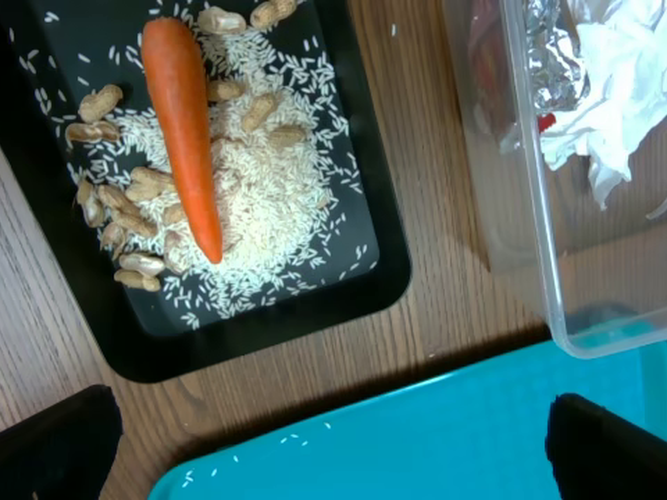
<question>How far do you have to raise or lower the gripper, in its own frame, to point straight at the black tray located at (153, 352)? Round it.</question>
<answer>11 centimetres down</answer>
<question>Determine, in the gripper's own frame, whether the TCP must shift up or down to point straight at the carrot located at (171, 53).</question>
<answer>up</answer>
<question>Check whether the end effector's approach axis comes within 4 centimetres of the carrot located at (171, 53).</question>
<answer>no</answer>
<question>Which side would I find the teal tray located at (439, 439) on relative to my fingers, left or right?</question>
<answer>right</answer>
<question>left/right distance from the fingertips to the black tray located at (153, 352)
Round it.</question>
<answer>12 centimetres left</answer>
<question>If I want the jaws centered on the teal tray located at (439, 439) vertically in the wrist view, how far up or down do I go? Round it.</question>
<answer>22 centimetres down</answer>
